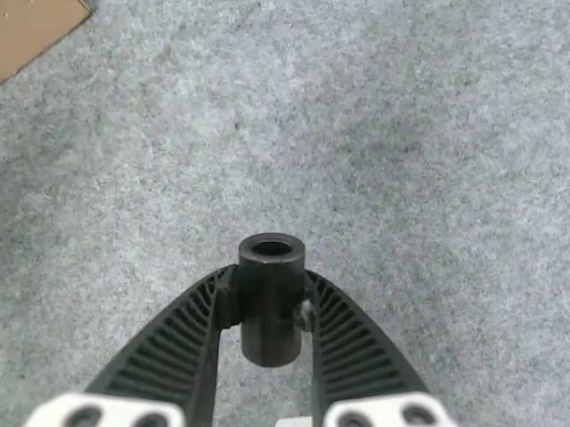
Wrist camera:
- the black sleeve at (272, 307) camera depth: 12 centimetres
- the point at (388, 215) camera depth: 25 centimetres
- the point at (241, 319) camera depth: 13 centimetres
- the point at (167, 229) camera depth: 26 centimetres
- the point at (477, 255) camera depth: 24 centimetres
- the point at (482, 201) camera depth: 24 centimetres
